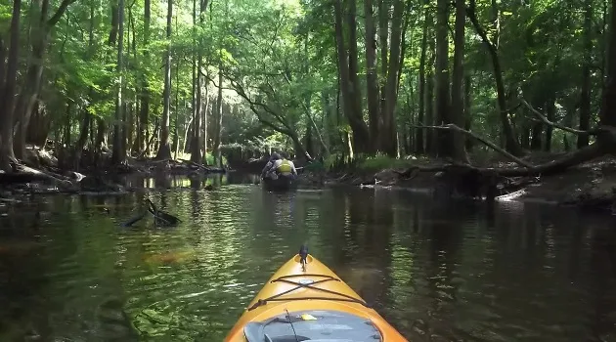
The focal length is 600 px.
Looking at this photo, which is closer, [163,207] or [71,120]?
[163,207]

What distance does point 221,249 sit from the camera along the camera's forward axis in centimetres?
911

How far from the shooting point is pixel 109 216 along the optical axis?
41.2 feet

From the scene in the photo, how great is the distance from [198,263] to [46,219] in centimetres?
529

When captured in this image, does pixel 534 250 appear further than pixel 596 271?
Yes

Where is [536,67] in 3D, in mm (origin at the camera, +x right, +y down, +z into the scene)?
(7758, -3505, 20234)

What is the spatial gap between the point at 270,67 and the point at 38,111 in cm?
1307

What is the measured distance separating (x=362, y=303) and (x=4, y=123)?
14989 mm

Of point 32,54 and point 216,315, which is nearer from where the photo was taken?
point 216,315

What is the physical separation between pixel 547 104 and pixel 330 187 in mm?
8735

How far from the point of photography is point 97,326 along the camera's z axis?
5.38 metres

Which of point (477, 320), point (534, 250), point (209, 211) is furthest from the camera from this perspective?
point (209, 211)

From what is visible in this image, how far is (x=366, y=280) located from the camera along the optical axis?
726 cm

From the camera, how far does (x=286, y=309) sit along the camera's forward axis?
4.04 metres

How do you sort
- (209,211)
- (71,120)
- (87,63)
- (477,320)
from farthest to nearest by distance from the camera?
(71,120) > (87,63) > (209,211) > (477,320)

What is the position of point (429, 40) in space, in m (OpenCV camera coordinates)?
(5.19, -5.57, 25.41)

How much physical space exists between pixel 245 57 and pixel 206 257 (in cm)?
2566

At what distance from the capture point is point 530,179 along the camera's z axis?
1648cm

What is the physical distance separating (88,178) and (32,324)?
14.8m

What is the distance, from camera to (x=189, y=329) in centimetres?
532

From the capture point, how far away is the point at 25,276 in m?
7.12

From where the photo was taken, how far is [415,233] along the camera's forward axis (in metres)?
11.1

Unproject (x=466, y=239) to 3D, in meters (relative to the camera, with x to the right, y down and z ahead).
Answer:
(2.74, 1.19, 10.27)
